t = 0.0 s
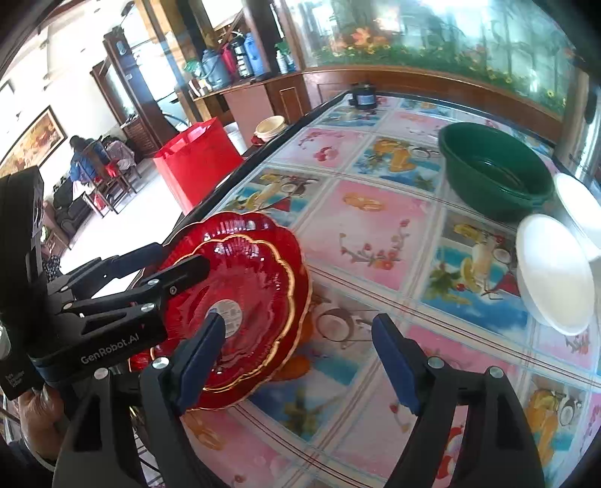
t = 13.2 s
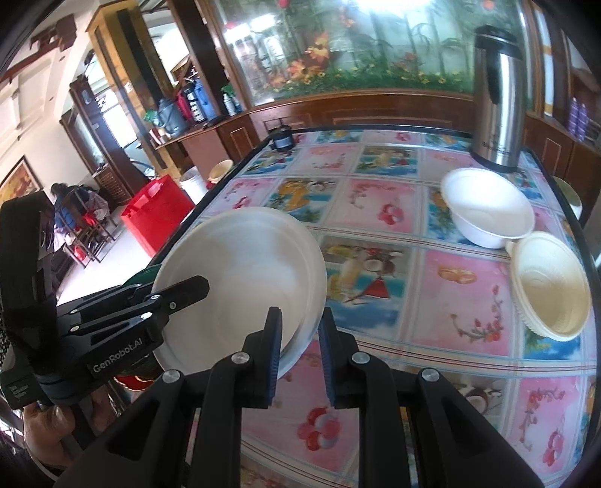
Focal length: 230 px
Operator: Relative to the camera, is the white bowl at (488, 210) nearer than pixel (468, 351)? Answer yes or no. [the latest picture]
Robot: no
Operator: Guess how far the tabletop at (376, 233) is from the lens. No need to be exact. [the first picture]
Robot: approx. 24 centimeters
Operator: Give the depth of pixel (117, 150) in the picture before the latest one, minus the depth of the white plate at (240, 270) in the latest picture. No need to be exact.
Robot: 198 centimeters
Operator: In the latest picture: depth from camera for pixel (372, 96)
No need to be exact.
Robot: approx. 95 centimeters
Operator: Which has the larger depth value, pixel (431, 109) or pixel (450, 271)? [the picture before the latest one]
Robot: pixel (431, 109)
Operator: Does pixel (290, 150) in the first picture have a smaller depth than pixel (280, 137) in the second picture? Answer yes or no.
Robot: yes
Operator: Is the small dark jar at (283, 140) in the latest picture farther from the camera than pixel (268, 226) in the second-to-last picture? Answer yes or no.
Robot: yes
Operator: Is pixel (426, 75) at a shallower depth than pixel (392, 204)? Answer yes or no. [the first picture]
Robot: no
